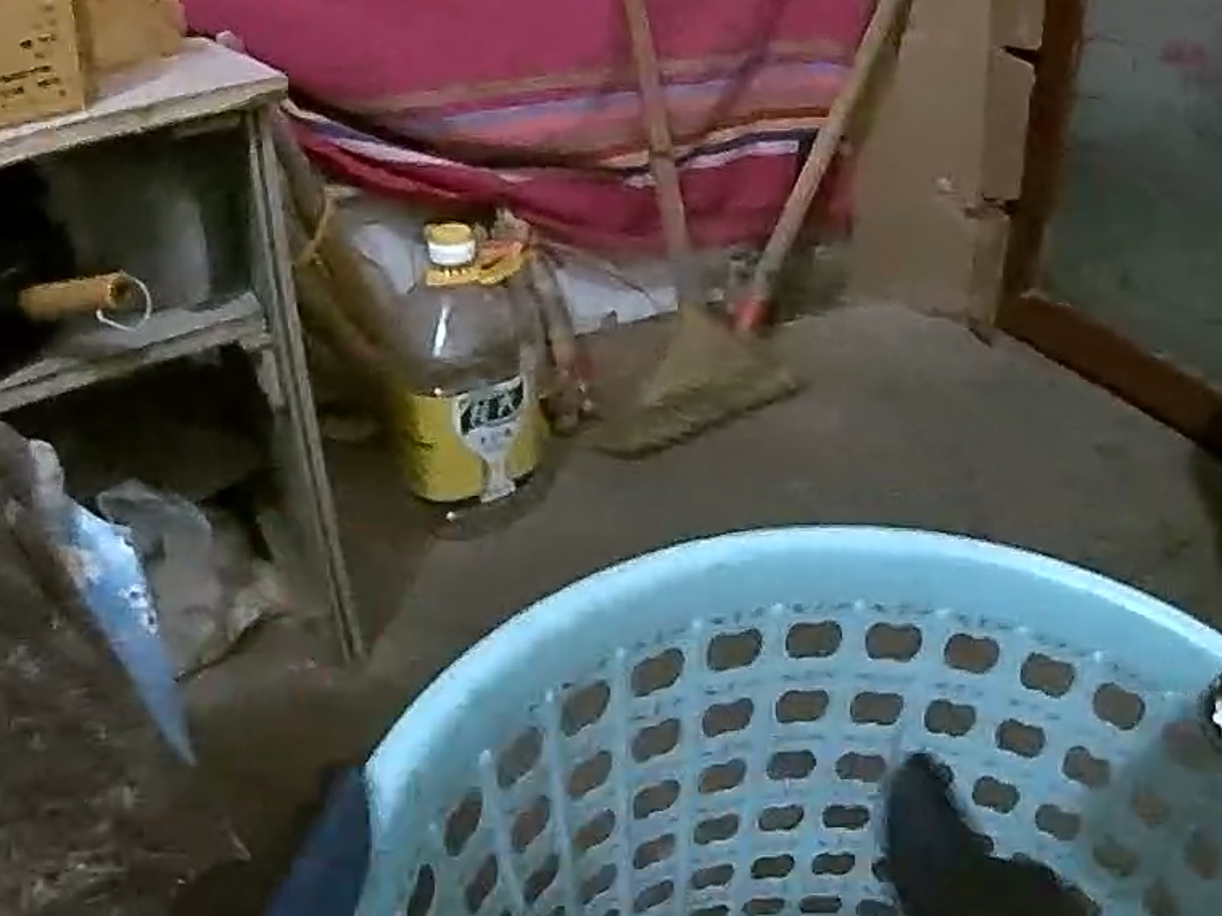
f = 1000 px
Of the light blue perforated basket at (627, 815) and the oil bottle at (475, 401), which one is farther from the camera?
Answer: The oil bottle is farther.
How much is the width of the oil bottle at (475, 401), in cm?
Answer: 13.4 centimetres wide.
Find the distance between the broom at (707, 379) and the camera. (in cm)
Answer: 132.2 centimetres or so.
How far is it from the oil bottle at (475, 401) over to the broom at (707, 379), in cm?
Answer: Somewhere around 40.1 centimetres.
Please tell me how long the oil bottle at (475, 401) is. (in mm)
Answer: I make the oil bottle at (475, 401) about 313 millimetres.
